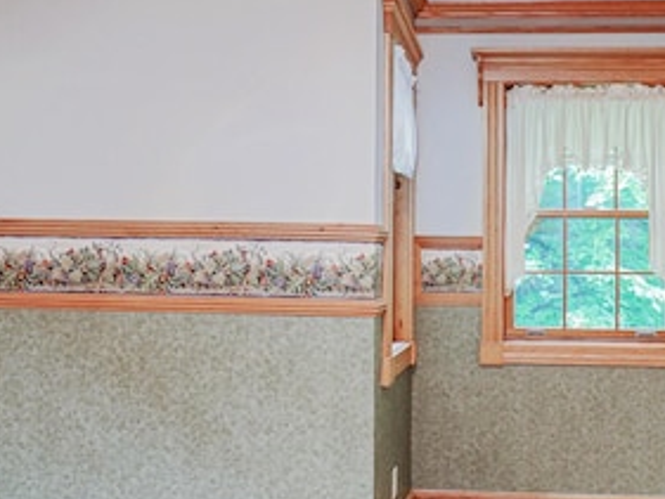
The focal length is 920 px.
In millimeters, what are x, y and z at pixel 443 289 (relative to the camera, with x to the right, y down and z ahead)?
(541, 195, 4437)

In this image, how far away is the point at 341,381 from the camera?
3379mm

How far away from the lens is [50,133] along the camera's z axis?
3.63 m

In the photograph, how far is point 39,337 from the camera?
142 inches

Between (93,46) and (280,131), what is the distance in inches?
30.4

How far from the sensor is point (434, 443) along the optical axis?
173 inches

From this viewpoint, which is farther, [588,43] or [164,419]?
[588,43]

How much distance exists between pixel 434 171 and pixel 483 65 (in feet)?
1.81

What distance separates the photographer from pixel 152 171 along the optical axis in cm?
354

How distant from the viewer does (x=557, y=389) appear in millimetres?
4292

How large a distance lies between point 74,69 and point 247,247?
0.92 metres

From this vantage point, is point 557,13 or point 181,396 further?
point 557,13

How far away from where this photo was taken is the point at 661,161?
422cm

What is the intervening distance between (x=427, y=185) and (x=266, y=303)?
1.33 meters

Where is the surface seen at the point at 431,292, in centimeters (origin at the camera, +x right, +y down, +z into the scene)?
(48, 21, 445)

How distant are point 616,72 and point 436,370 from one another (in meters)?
1.65

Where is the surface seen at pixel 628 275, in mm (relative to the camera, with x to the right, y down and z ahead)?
(1433, 123, 4342)

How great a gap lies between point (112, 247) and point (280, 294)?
0.66m

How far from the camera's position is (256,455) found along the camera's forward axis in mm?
3424

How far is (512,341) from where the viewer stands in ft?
14.4
